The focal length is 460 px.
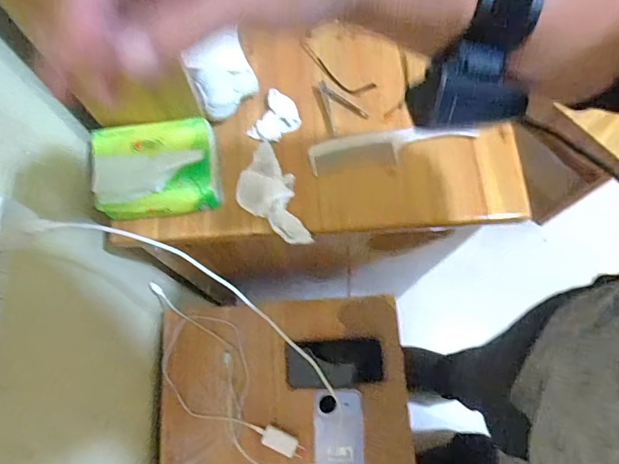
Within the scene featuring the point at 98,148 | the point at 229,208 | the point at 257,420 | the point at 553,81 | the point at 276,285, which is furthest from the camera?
the point at 276,285

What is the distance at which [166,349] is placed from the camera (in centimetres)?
76.8

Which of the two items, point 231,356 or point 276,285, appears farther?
point 276,285

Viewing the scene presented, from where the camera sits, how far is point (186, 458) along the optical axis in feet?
2.272

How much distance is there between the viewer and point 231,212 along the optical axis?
554 millimetres

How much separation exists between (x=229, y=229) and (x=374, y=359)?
0.359 m

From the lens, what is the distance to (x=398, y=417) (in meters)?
0.738

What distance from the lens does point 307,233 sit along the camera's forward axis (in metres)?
0.547

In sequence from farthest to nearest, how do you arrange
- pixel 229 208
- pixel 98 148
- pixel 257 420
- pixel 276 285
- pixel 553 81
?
1. pixel 276 285
2. pixel 257 420
3. pixel 229 208
4. pixel 98 148
5. pixel 553 81

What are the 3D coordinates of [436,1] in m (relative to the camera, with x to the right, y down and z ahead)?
(0.064, -0.116, 0.231)

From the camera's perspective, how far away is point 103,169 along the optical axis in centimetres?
50.5

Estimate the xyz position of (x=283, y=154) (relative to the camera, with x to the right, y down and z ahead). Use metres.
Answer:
(-0.033, -0.098, 0.578)

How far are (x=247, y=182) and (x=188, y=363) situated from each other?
1.197 feet

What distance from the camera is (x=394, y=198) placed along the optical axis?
0.563 metres

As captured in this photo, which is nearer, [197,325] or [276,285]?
[197,325]

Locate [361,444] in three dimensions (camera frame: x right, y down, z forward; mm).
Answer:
(82, 335, 719)

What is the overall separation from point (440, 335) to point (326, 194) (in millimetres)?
786

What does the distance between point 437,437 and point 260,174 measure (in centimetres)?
94.7

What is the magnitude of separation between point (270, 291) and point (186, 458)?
1.761ft

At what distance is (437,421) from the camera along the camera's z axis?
118.2 centimetres

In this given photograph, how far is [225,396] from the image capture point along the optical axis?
74.3cm

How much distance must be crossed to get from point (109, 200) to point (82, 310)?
0.506 ft

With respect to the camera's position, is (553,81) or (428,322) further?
(428,322)
